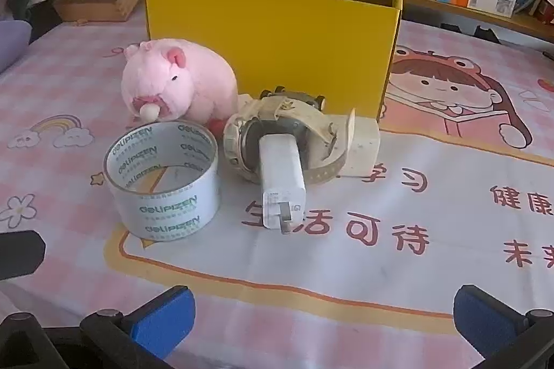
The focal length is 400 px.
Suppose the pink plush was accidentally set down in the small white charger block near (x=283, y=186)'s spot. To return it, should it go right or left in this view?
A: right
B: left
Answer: B
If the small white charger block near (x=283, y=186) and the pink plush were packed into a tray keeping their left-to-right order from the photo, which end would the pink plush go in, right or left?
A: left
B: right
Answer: A
